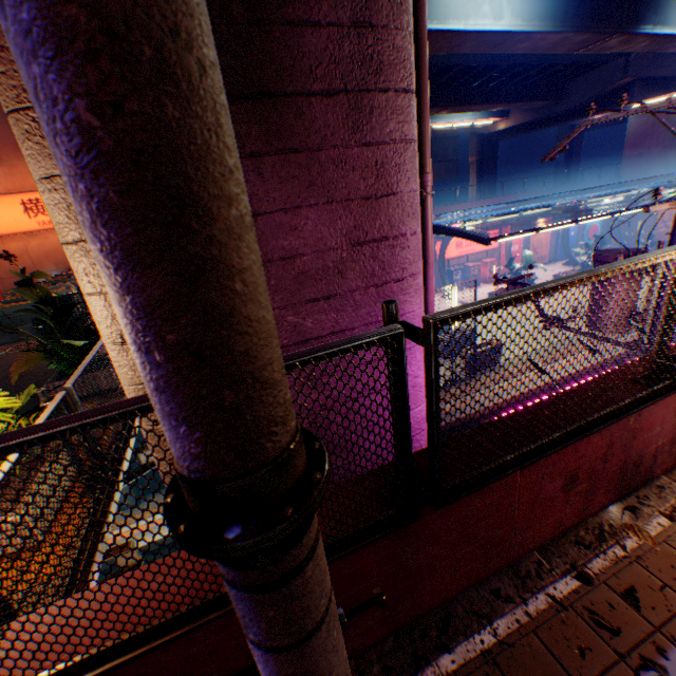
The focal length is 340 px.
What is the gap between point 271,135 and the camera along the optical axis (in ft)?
8.48

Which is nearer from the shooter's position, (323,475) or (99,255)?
(99,255)

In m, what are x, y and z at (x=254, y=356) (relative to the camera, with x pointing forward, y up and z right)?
(0.46, -0.03, -0.12)

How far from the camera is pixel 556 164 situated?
144 ft

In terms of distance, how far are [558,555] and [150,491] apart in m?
13.4

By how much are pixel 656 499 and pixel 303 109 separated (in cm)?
445

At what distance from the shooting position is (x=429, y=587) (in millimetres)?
2309

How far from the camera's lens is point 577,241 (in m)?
34.8

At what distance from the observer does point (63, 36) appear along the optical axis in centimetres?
30

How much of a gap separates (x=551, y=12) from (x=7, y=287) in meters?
26.1

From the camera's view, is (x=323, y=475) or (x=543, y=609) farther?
(x=543, y=609)

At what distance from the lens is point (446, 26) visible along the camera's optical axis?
39.4 feet

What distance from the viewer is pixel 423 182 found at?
363 centimetres

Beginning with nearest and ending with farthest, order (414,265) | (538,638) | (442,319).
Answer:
(442,319) < (538,638) < (414,265)

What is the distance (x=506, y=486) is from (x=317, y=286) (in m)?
2.14

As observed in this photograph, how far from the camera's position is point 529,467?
2.31 m

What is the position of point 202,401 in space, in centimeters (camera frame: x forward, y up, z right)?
(44, -8, -18)

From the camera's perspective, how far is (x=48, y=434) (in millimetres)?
1121

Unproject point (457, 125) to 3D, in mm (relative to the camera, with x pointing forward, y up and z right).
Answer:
(32094, 20209, 11383)

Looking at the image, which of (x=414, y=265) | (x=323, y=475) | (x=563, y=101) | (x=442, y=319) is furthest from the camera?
(x=563, y=101)

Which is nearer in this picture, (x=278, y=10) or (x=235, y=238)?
(x=235, y=238)

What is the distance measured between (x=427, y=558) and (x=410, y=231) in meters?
2.71

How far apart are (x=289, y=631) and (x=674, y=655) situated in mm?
2918
